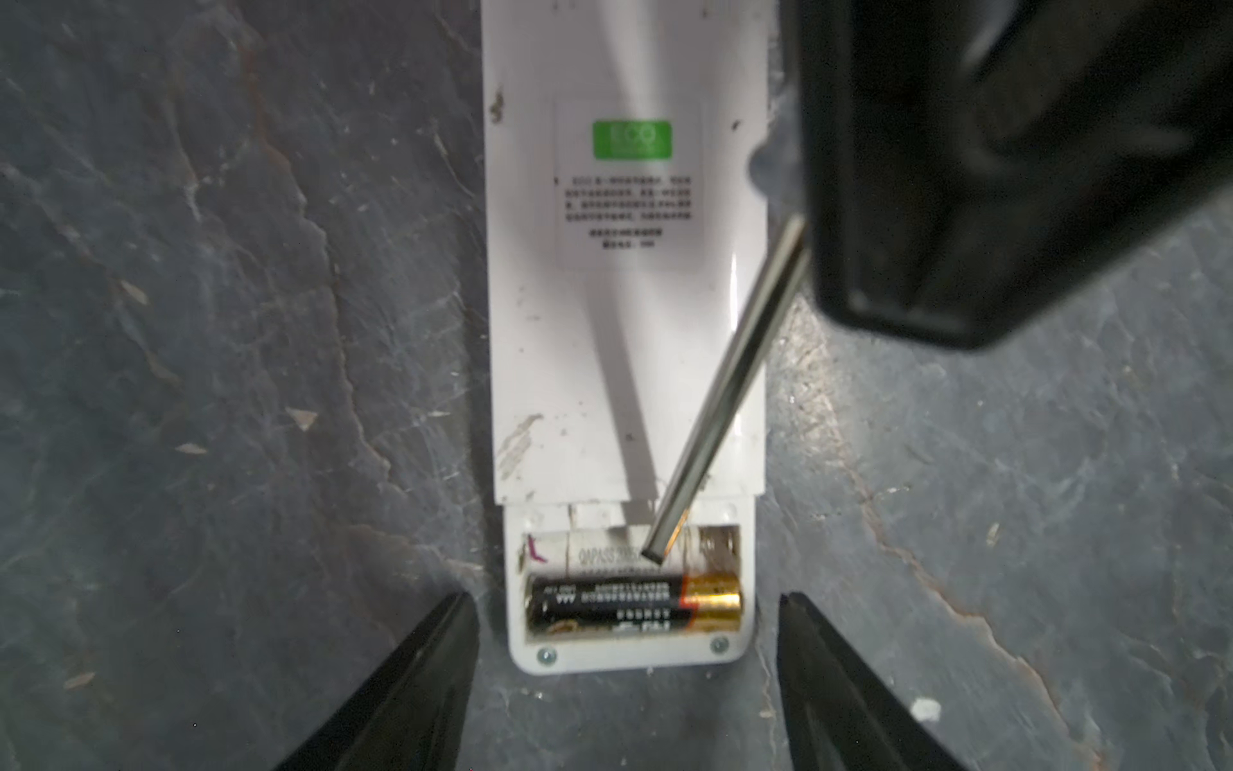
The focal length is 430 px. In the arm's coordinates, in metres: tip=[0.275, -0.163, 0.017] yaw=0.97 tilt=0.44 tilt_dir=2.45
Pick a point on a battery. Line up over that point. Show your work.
Battery: pixel (618, 603)
Spot straight below the gripper: (620, 622)
Offset right in the image: about 0.000 m
Offset up in the image: about 0.007 m
Image right, in the arm's axes = (cos(yaw), sin(yaw)) = (cos(0.97), sin(0.97)) = (0.565, 0.825)
Image up, in the arm's axes = (-sin(yaw), cos(yaw)) = (-0.825, 0.565)
Move = offset right * image right + offset up * image up = 0.000 * (0.565, 0.825) + 0.007 * (-0.825, 0.565) = (-0.006, 0.004) m
Goal = tip + move = (0.275, -0.163) + (-0.006, 0.004) = (0.269, -0.159) m
Distance to move = sqrt((-0.006)^2 + 0.004^2) = 0.007 m
Lined up already (within 0.02 m)? 0.007 < 0.02, so yes
